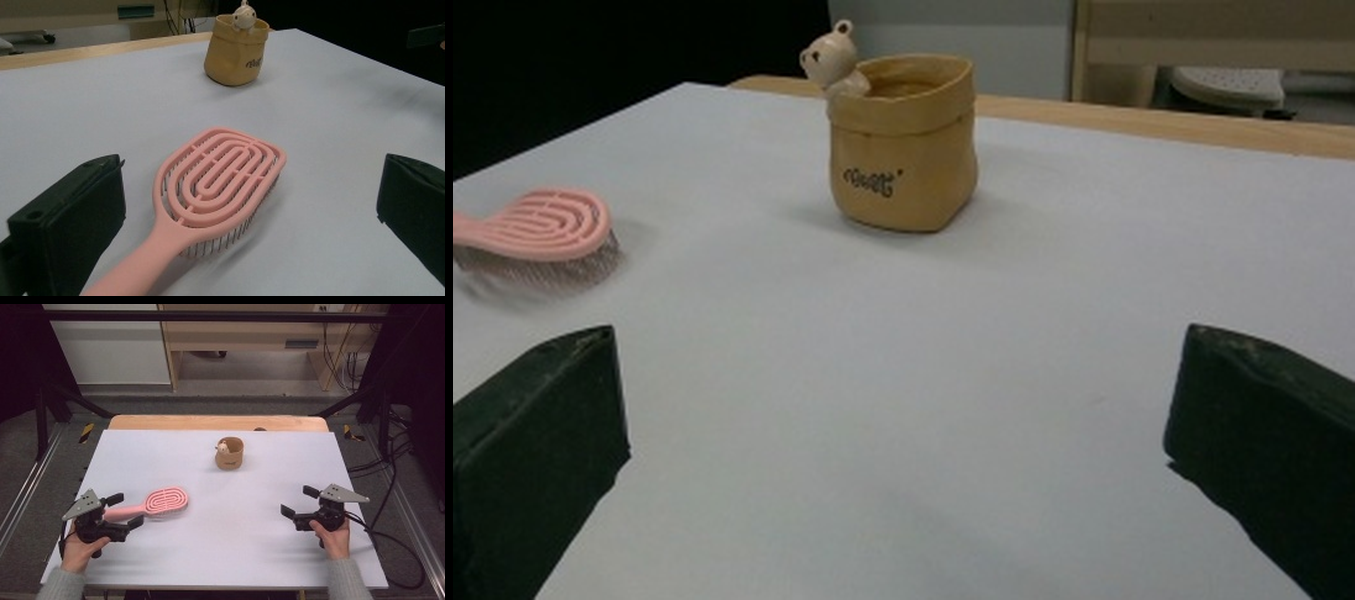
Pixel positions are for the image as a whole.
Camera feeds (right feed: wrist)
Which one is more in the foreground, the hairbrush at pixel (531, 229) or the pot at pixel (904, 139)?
The pot
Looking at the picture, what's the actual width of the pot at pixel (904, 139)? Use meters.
Approx. 0.075 m
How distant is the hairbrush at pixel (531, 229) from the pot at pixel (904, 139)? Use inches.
Approx. 9.0 in
